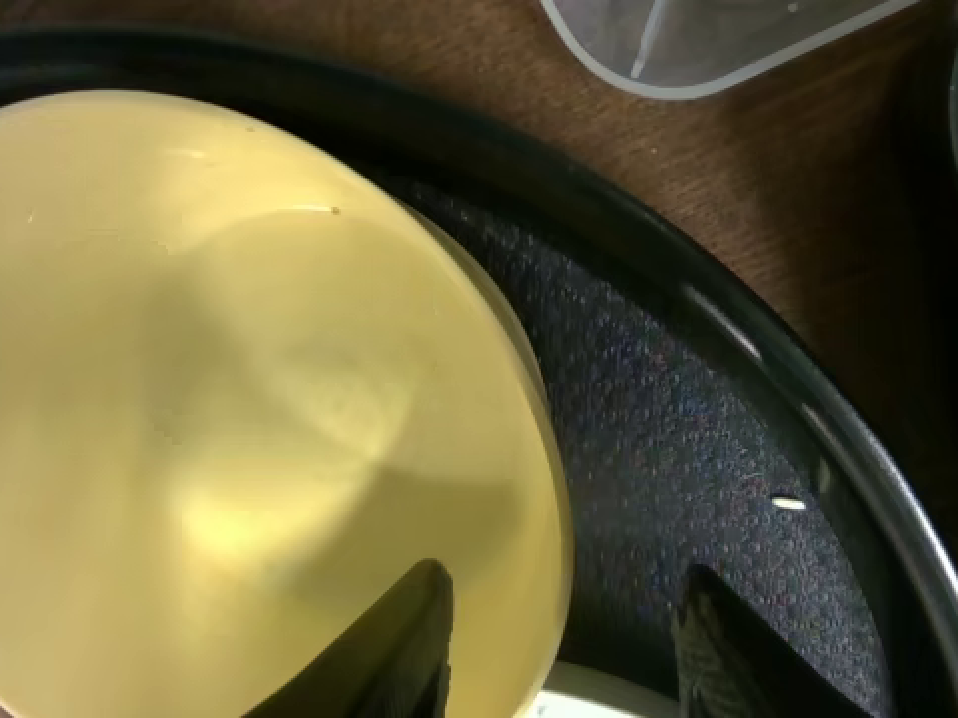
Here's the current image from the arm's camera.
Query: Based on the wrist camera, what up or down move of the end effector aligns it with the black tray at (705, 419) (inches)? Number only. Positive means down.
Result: -0.2
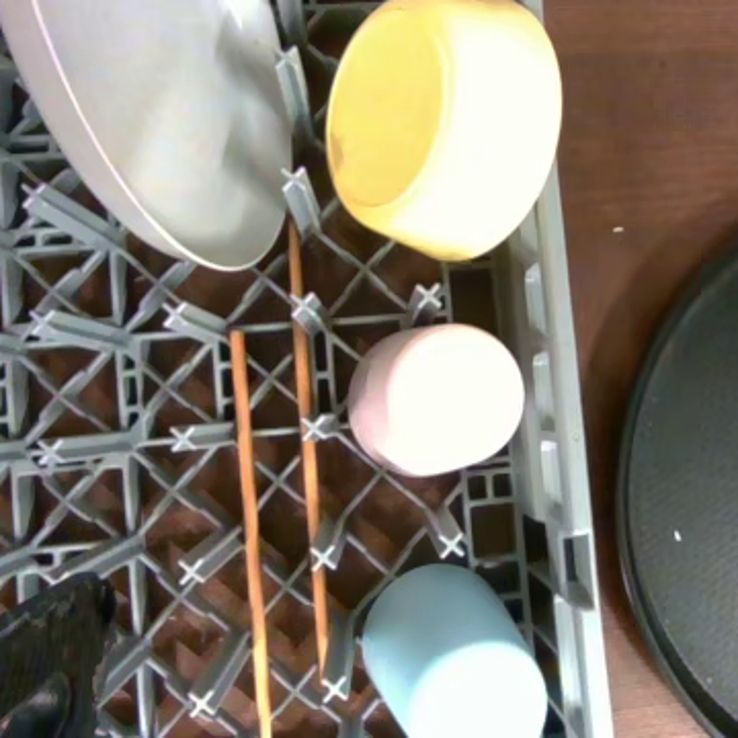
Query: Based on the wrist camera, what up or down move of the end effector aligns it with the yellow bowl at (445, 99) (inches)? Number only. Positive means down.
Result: -2.1
